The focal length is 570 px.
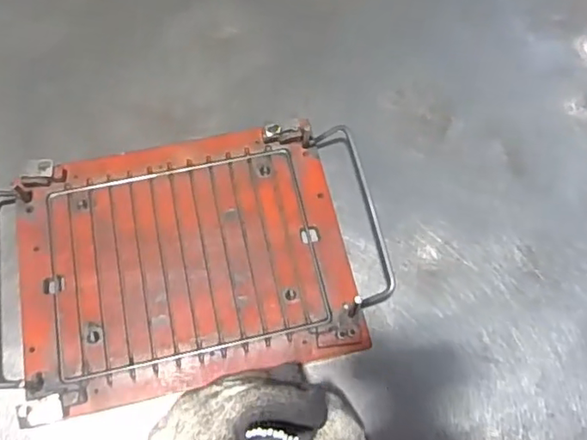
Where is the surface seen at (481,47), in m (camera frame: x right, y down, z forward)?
(0.219, -0.201, 0.654)

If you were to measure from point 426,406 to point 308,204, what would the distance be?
21.7 centimetres

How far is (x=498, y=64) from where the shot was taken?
2.128 feet

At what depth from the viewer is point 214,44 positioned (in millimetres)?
648

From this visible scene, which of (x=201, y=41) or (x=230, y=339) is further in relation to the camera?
(x=201, y=41)

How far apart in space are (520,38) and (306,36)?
0.254 metres

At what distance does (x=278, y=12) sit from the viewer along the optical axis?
663 millimetres

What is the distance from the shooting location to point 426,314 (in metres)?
0.540

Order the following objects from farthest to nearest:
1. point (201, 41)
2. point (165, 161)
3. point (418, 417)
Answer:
point (201, 41)
point (165, 161)
point (418, 417)

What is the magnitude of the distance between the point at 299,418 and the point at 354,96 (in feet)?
1.241

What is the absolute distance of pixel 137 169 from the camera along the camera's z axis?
1.879ft

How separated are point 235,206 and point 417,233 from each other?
0.606ft

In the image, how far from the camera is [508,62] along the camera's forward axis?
0.651 metres

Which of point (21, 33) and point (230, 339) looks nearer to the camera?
point (230, 339)

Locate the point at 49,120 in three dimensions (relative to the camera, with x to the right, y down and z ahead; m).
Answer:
(-0.260, -0.106, 0.601)

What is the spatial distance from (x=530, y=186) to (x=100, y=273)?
443 millimetres

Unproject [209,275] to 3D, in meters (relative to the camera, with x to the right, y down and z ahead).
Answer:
(-0.079, 0.052, 0.534)

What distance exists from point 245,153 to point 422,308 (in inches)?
9.17

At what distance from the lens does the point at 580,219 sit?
0.581 meters

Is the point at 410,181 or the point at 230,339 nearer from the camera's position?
the point at 230,339

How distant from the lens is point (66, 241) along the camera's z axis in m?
0.545

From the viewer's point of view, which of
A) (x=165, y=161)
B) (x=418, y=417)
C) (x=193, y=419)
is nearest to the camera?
(x=193, y=419)

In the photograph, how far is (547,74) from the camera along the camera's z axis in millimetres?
649
